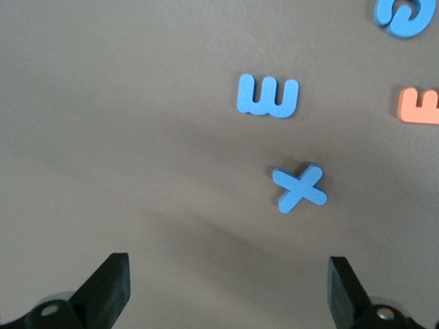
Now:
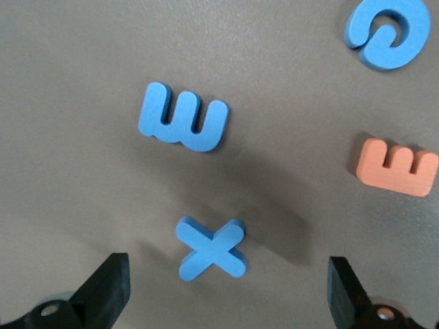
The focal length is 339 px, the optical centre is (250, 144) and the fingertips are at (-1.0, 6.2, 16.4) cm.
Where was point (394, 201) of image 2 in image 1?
[427, 131]
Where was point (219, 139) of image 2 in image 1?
[295, 106]
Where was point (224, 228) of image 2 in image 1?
[307, 170]
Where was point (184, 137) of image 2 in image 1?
[270, 109]
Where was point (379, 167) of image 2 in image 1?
[413, 108]
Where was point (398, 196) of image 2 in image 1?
[430, 127]
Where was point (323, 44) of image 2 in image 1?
[358, 26]
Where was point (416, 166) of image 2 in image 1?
out of view
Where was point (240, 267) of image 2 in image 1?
[323, 197]
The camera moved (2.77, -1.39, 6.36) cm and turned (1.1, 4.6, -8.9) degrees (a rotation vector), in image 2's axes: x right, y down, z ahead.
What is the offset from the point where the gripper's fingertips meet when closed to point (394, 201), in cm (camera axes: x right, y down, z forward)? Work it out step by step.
Match in image 1: (427, 131)
Lens distortion: small
Corrected for the turn = (427, 131) rotated by (-1.1, -4.6, 8.9) degrees = (393, 162)
Parallax in y = 162 - 201 = -39 px
Pixels from centre = 162 - 144 = 18 px
Depth = (focal length * move down - pixels from centre * move ahead) / parallax = (339 * (-1.39) - 18 * 6.36) / (-39) = (-471.21 - 114.48) / (-39) = -585.69 / (-39) = 15.0 cm
Right of the camera = (x - centre x) * depth / focal length = (394 - 250) * 15.0 / 339 = 6.4 cm
Down from the camera = (y - centre y) * depth / focal length = (201 - 144) * 15.0 / 339 = 2.5 cm
Offset = (right, down, depth) - fingertips = (6.4, 2.5, 15.0) - (-1.0, 6.2, 16.4) = (7.4, -3.7, -1.4) cm
Would the fingertips close on that exact spot? no
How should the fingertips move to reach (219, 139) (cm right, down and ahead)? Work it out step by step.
Match in image 1: (295, 106)
Lens distortion: small
Corrected for the turn = (295, 106) rotated by (-1.1, -4.6, 8.9) degrees = (272, 118)
Parallax in x = 272 - 219 = 53 px
Pixels from centre = 272 - 250 = 22 px
Depth = (focal length * move right - pixels from centre * move ahead) / parallax = (339 * 2.77 - 22 * 6.36) / 53 = (939.03 - 139.92) / 53 = 799.11 / 53 = 15.1 cm
Right of the camera = (x - centre x) * depth / focal length = (219 - 250) * 15.1 / 339 = -1.4 cm
Down from the camera = (y - centre y) * depth / focal length = (139 - 144) * 15.1 / 339 = -0.2 cm
Offset = (right, down, depth) - fingertips = (-1.4, -0.2, 15.1) - (-1.0, 6.2, 16.4) = (-0.4, -6.4, -1.3) cm
Would the fingertips close on that exact spot? no
